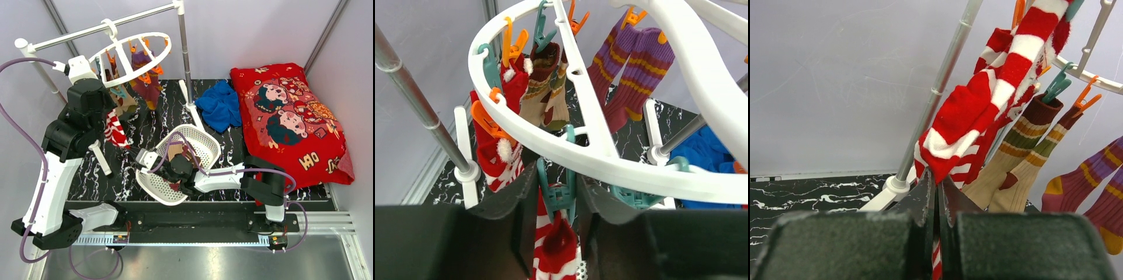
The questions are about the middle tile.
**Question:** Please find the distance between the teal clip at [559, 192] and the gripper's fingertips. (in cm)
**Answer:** 1.5

